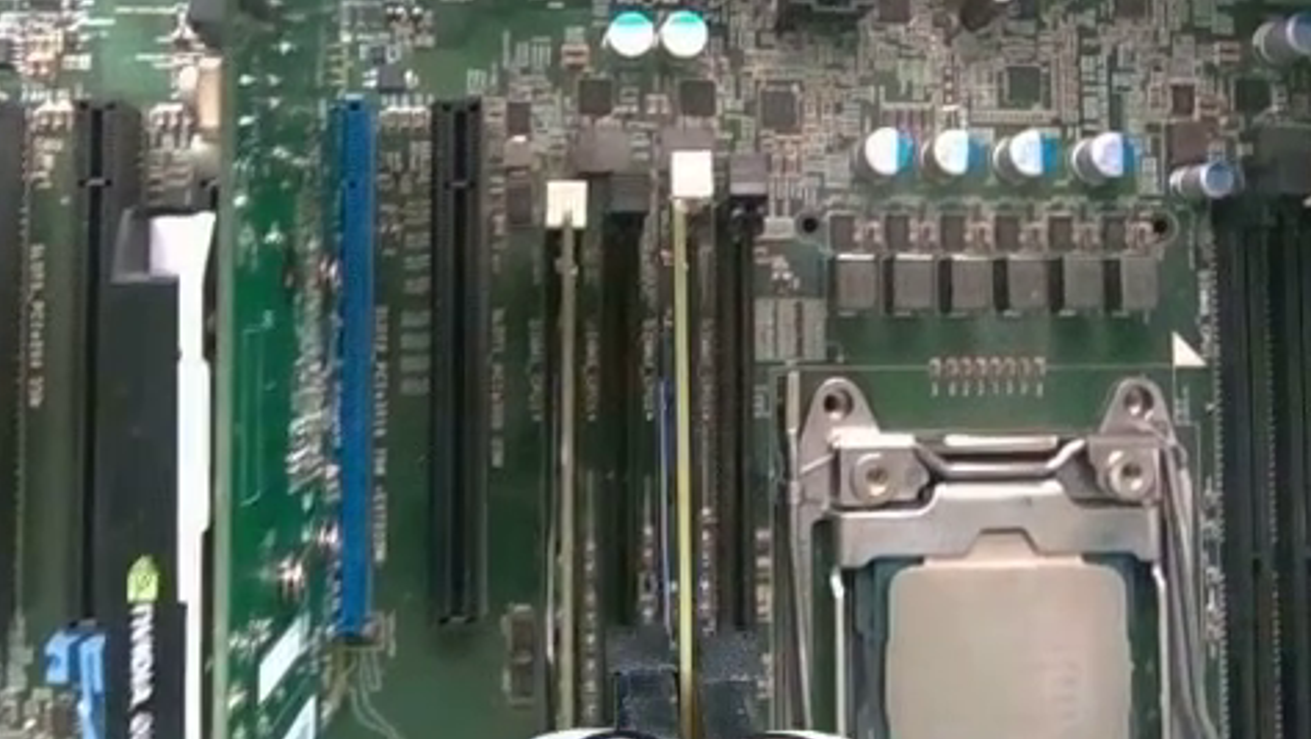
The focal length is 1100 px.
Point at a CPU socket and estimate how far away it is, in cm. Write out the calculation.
Position in the image: (1002, 643)
Edge pixels: (791, 598), (1198, 602)
Size in the image = √((1198 - 791)² + (602 - 598)²) = 407 px
Actual size ≈ 7.4 cm
Depth = focal length · actual size / size in the image = 1100 · 7.4 / 407 = 20.0 cm
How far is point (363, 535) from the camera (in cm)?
18.9
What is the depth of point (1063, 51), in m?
0.204
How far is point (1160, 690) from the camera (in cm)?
19.4
